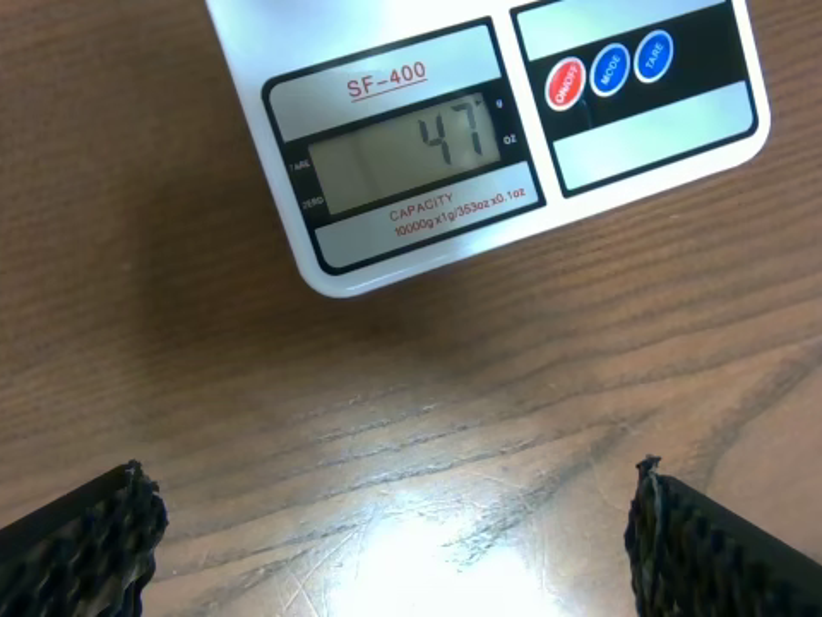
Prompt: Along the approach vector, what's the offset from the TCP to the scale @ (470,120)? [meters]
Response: 0.091 m

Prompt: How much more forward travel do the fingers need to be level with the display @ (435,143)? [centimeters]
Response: 8.8 cm

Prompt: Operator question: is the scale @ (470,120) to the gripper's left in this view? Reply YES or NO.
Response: NO

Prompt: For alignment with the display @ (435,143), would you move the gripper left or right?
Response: right

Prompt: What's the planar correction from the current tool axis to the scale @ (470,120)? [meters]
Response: right by 0.020 m; up by 0.051 m

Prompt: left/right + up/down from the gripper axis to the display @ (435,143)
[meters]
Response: right by 0.011 m; up by 0.046 m

